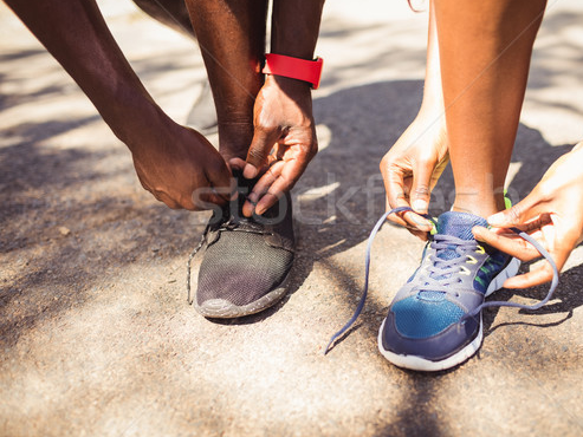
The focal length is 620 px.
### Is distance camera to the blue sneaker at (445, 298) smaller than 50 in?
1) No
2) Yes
2)

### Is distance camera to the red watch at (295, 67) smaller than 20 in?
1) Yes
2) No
2)

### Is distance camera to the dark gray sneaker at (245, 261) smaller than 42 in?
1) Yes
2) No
1)

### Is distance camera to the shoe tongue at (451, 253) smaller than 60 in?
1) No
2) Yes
2)

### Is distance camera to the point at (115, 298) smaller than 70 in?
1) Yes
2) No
1)

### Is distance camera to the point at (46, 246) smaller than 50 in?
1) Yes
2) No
1)

